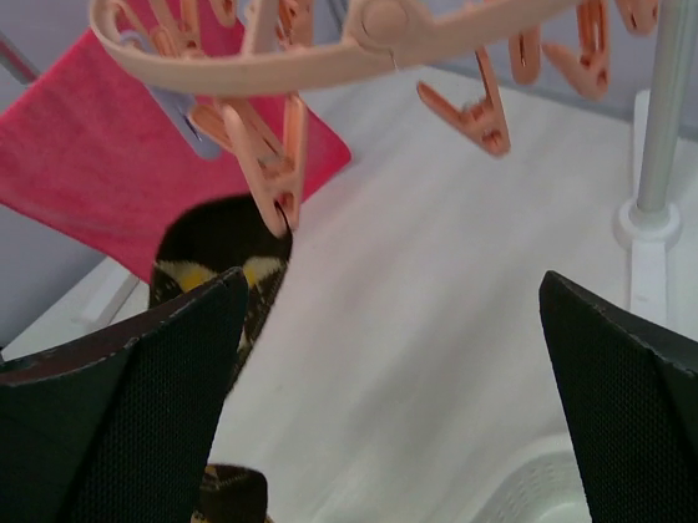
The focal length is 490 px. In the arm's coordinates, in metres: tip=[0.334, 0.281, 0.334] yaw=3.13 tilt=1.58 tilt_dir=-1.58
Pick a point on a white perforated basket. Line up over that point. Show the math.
White perforated basket: at (539, 491)
Where the gripper would land: (494, 470)
Offset right in the image: about 0.025 m
Offset up in the image: about -0.006 m
Image right, in the arm's axes = (cos(yaw), sin(yaw)) = (cos(3.13), sin(3.13)) = (-1.000, 0.012)
Image up, in the arm's axes = (-sin(yaw), cos(yaw)) = (-0.012, -1.000)
Move = offset right * image right + offset up * image up = 0.025 * (-1.000, 0.012) + (-0.006) * (-0.012, -1.000) = (-0.025, 0.006) m
Goal = tip + move = (0.334, 0.281) + (-0.025, 0.006) = (0.309, 0.287) m
Length of the move = sqrt((-0.025)^2 + 0.006^2) = 0.026 m
Already lined up (within 0.02 m)? 0.026 >= 0.02, so no
